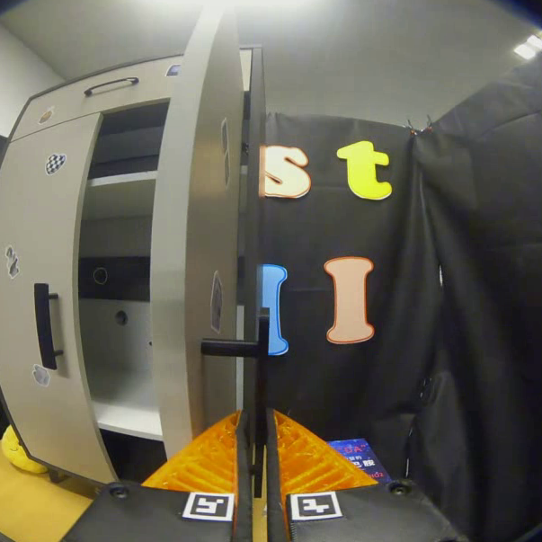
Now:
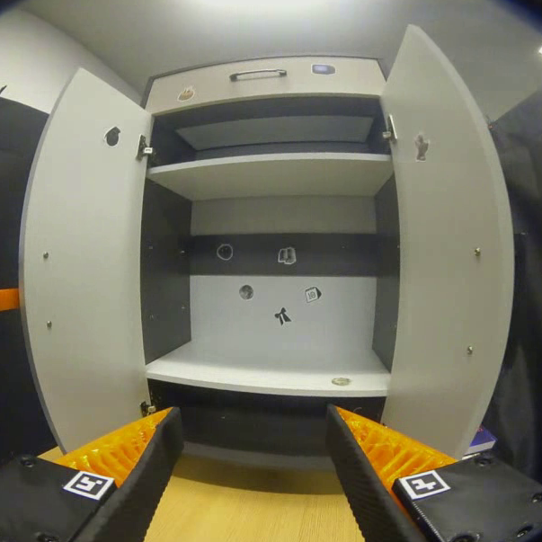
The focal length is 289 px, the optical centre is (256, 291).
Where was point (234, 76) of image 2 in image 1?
[89, 91]
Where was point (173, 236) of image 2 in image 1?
hidden
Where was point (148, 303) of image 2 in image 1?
hidden
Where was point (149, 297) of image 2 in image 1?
hidden
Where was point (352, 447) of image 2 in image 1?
on the gripper
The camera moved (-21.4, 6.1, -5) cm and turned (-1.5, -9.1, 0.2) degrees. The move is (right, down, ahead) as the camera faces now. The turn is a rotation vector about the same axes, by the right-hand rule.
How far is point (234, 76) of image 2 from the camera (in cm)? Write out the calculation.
Match in image 1: (89, 91)
Lens distortion: too large to triangulate
Estimated depth ≈ 43.7 cm
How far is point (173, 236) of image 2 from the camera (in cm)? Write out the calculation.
Match in image 1: hidden, so can't triangulate
Estimated depth ≈ 70.4 cm
